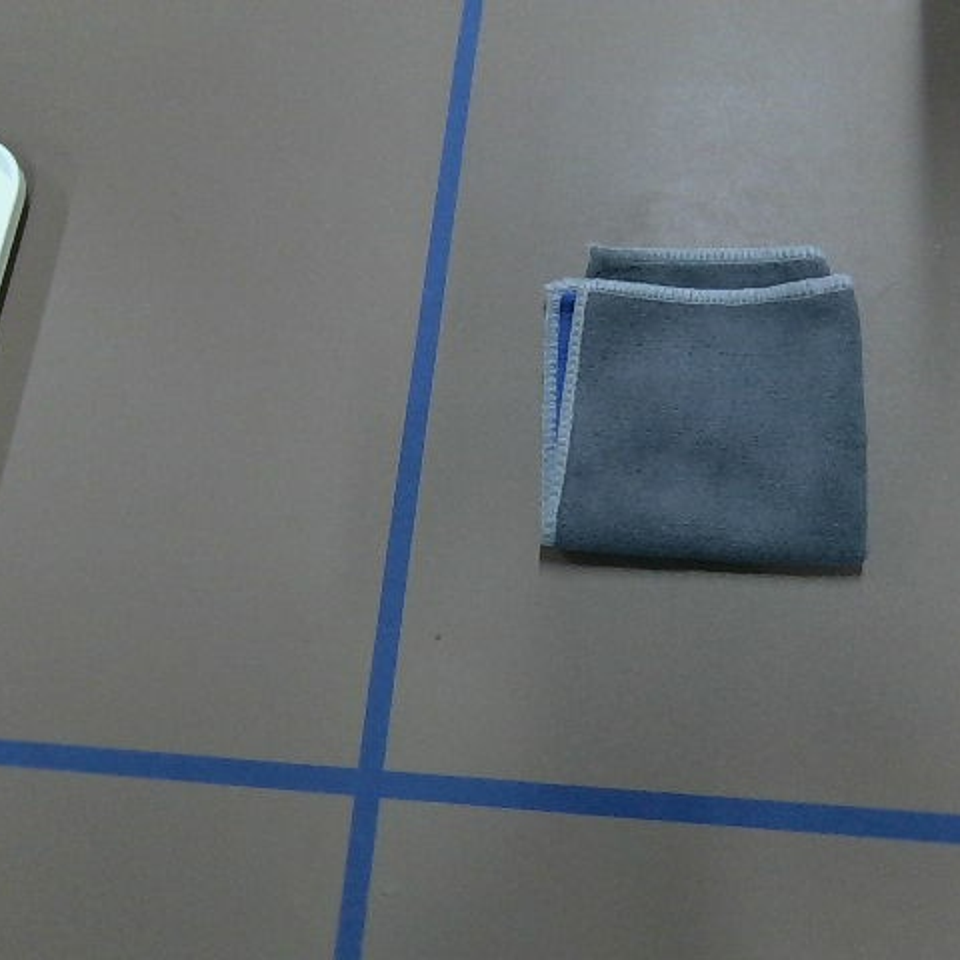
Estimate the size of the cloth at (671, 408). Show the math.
Physical size: about 12.6 cm
Edges: (545, 408), (863, 408)
Apparent size = 863 - 545 = 318 px
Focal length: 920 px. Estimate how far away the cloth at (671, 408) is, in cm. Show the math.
Distance = focal length * physical size / apparent size = 920 * 12.6 / 318 = 36.5 cm
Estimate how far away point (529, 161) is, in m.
0.427
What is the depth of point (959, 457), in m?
0.365
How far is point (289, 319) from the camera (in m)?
0.415
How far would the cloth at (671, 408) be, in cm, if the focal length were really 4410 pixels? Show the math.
Distance = focal length * physical size / apparent size = 4410 * 12.6 / 318 = 174.7 cm
